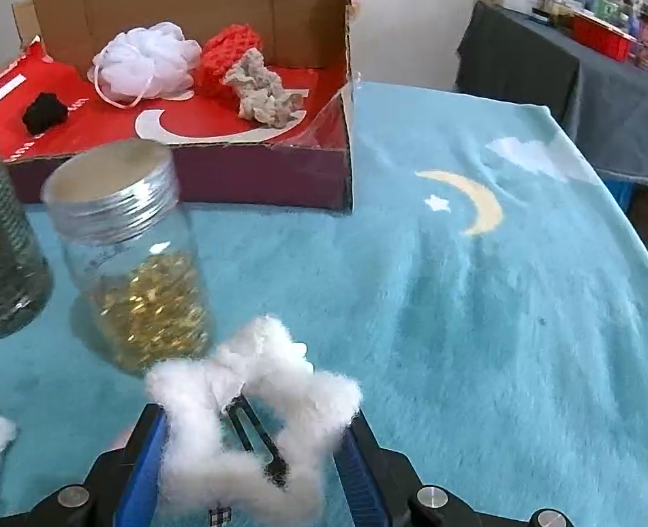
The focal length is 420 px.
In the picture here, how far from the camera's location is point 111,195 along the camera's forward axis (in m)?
0.098

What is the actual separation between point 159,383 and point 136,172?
5.9 centimetres

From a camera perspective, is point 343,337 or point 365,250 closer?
point 343,337

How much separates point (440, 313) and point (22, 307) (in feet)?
0.609

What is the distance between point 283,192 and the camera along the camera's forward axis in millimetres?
214

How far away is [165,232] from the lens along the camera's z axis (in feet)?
0.381

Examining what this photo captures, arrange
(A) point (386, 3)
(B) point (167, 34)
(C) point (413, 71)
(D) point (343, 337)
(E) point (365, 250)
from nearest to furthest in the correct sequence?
(D) point (343, 337) → (E) point (365, 250) → (B) point (167, 34) → (A) point (386, 3) → (C) point (413, 71)

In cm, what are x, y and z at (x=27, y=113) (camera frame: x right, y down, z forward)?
(-25.5, -14.4, 29.1)

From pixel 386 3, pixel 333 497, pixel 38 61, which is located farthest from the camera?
pixel 386 3

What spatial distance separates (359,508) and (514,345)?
10.8 cm

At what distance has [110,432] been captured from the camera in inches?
4.91

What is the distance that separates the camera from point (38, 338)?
0.152m

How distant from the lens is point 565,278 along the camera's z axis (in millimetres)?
196

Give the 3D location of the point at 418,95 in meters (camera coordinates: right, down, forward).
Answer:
(0.095, -0.161, 0.377)

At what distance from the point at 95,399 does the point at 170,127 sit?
0.226 metres

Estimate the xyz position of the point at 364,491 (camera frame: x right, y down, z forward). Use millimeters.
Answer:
(11, 49, 82)

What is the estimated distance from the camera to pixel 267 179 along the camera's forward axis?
0.206 meters

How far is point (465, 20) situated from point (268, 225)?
47.93 inches

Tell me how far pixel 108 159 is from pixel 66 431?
0.098 m

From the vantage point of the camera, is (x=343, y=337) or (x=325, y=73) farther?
(x=325, y=73)

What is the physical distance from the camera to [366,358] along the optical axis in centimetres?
15.5

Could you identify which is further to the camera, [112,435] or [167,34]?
[167,34]

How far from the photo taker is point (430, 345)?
0.527 ft
